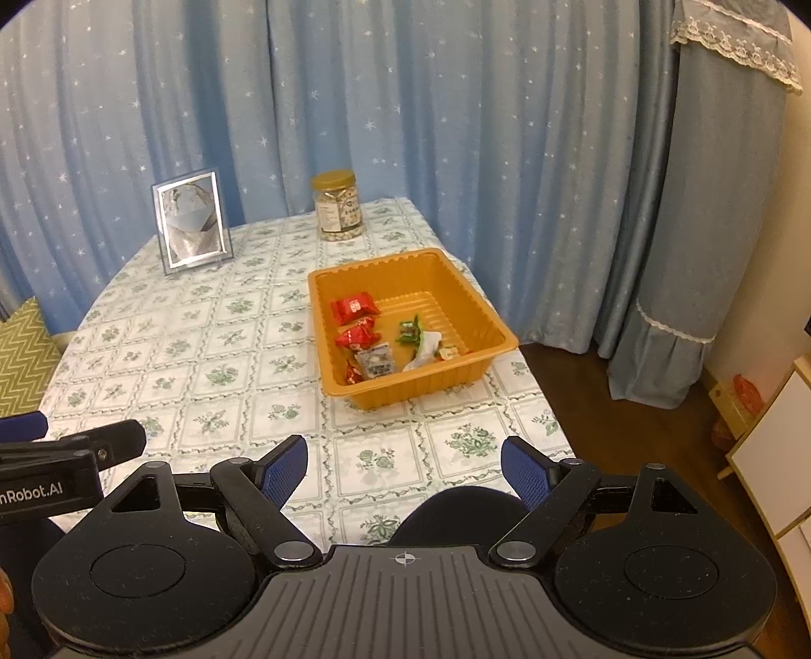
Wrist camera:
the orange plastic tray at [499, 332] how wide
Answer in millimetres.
219 mm
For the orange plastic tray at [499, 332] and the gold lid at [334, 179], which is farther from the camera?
the gold lid
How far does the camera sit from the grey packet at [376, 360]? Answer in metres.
0.469 m
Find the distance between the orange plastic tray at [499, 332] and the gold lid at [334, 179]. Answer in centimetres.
52.7 cm
